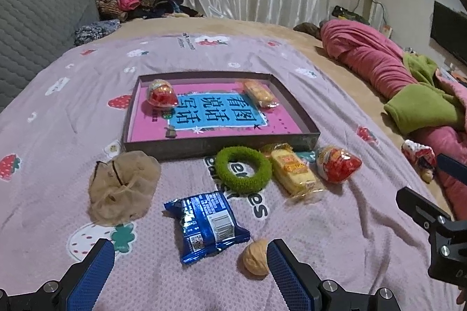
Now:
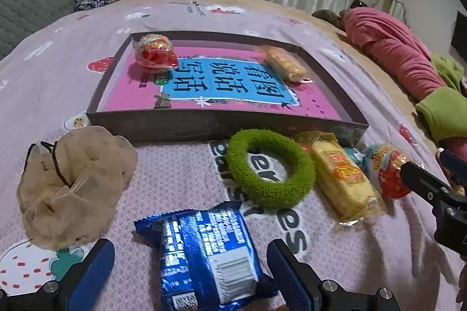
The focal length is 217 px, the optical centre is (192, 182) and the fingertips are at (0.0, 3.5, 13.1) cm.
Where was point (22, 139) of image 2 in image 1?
[68, 161]
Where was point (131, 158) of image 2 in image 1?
[158, 169]
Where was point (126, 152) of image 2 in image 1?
[156, 165]
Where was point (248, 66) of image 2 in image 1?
[230, 98]
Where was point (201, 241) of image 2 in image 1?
[202, 208]
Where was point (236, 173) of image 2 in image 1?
[221, 175]
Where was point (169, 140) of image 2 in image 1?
[177, 158]
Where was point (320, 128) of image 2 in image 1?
[282, 140]
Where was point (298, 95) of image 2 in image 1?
[267, 117]
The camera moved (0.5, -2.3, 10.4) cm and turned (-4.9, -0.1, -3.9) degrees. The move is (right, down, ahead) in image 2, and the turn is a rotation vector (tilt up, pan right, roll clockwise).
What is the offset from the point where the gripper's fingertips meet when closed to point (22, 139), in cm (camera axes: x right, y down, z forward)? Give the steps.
In image 1: (68, 161)
Lens distortion: too large to triangulate
Depth by eye ≈ 17.5 cm
Right of the camera ≈ -18.2 cm
Down from the camera ≈ -4.6 cm
Offset = (right, down, depth) - fingertips = (-18.2, -4.6, 17.5) - (0.0, 3.5, 13.1) = (-18.2, -8.1, 4.4) cm
If I closed now, would that point be between the fingertips? no
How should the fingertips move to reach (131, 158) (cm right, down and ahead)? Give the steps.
In image 1: (158, 169)
Lens distortion: small
With the camera's turn undone = (158, 169) rotated by (4.9, 0.1, 3.9) degrees = (160, 148)
Shift in x = 160 - 131 = 29 px
Pixels from centre = 160 - 192 = -32 px
Depth = (focal length · move right - pixels from centre · move ahead) / shift = (217 · 0.5 - (-32) · 10.4) / 29 = (108.5 - (-332.8)) / 29 = 441.3 / 29 = 15.2 cm
Right of the camera = (x - centre x) · depth / focal length = (131 - 192) · 15.2 / 217 = -4.3 cm
Down from the camera = (y - centre y) · depth / focal length = (158 - 182) · 15.2 / 217 = -1.7 cm
Offset = (right, down, depth) - fingertips = (-4.3, -1.7, 15.2) - (0.0, 3.5, 13.1) = (-4.3, -5.2, 2.1) cm
If I closed now, would that point be between the fingertips? no
